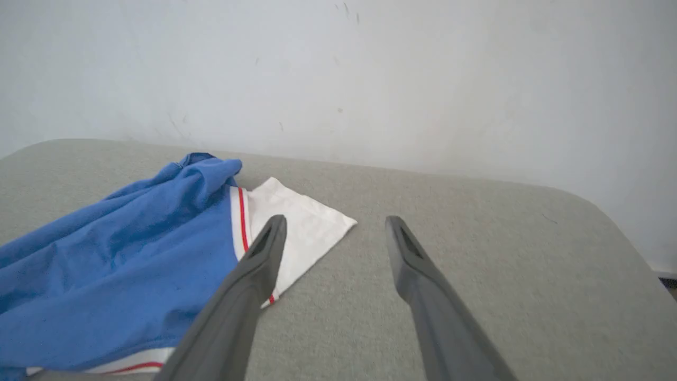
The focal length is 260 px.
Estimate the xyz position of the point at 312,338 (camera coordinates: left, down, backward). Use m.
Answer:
(0.019, 0.124, -0.216)

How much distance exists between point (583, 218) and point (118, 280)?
0.564 meters

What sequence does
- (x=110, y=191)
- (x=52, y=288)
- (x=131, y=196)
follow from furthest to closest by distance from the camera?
(x=110, y=191), (x=131, y=196), (x=52, y=288)

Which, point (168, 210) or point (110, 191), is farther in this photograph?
point (110, 191)

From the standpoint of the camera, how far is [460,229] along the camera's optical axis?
319mm

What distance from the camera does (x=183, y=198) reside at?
0.938 ft

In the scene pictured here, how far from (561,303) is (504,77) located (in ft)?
1.110

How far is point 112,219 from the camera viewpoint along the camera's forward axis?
26.7 centimetres

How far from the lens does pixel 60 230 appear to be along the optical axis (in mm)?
261

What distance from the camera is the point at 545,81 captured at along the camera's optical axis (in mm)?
402

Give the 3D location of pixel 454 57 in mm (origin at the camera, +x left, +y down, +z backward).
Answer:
(-187, -211, -406)

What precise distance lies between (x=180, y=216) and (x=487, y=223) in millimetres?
371

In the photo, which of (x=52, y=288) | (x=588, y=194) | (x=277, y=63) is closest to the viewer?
(x=52, y=288)

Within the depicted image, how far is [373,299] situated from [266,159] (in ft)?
0.967

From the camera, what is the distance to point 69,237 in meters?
0.259

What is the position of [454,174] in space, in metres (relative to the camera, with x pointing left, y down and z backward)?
(-0.248, -0.034, -0.546)

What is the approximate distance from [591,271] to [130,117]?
0.890 metres

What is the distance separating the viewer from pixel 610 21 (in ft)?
1.097

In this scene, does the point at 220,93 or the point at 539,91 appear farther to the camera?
the point at 220,93

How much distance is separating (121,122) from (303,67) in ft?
1.643

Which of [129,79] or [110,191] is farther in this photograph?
[129,79]

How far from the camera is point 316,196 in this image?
0.356 m

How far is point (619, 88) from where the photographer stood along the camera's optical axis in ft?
1.261
